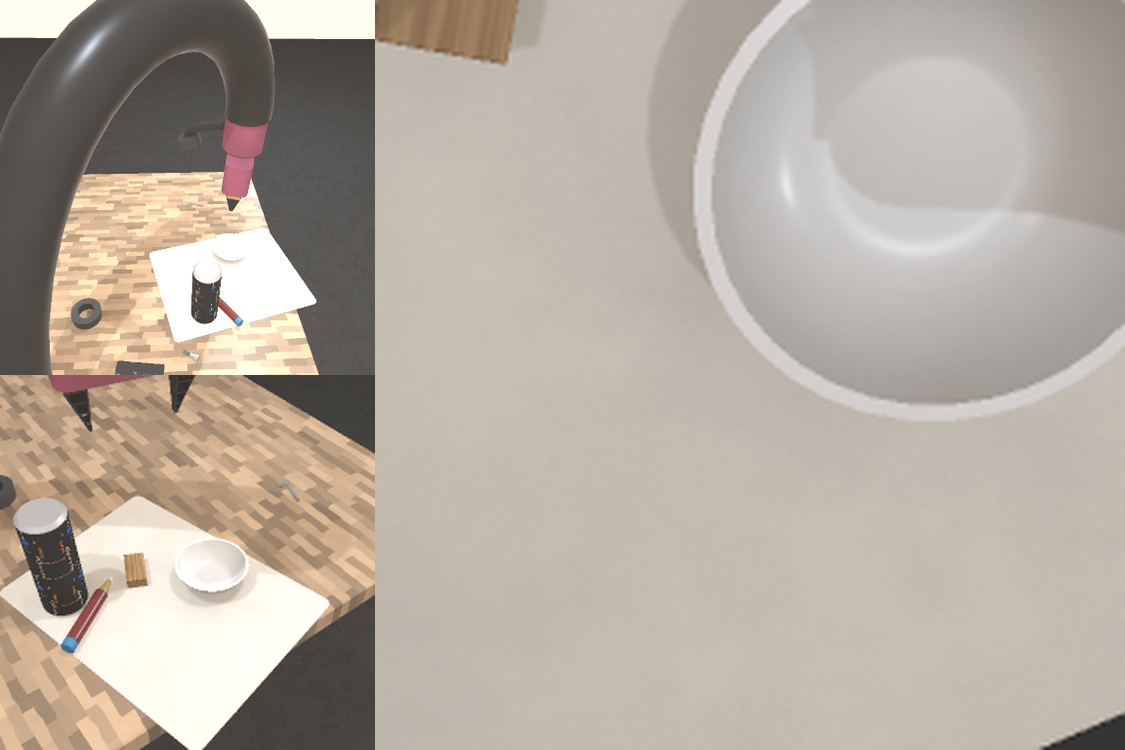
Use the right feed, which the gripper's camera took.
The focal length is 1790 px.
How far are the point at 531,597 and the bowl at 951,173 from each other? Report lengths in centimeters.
Roughly 11.7 cm
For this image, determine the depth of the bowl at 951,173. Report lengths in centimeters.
Roughly 32.7 cm
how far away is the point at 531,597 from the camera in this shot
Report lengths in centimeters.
Roughly 35.8 cm
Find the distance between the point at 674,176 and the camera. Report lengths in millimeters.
Roughly 327 mm
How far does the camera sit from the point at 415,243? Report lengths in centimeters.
Roughly 32.7 cm
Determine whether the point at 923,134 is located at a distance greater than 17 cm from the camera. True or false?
True
